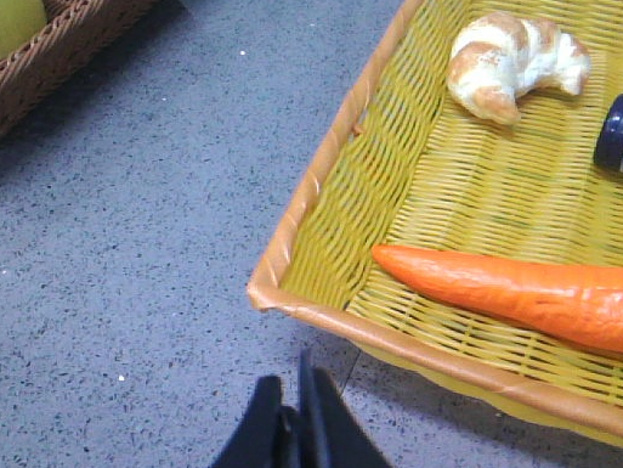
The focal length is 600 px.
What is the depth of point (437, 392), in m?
0.310
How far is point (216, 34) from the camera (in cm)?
52.1
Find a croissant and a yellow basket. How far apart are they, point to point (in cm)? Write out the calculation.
Croissant: pixel (504, 56), depth: about 40.4 cm
Yellow basket: pixel (407, 169), depth: about 39.4 cm
Offset across the image: about 10.2 cm
Depth offset = 40.4 - 39.4 = 1.0 cm
Straight-line distance = sqrt(offset across the image^2 + depth offset^2) = sqrt(10.2^2 + 1.0^2) = 10.2 cm
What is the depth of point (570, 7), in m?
0.467
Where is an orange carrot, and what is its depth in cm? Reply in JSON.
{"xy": [599, 306], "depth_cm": 28.6}
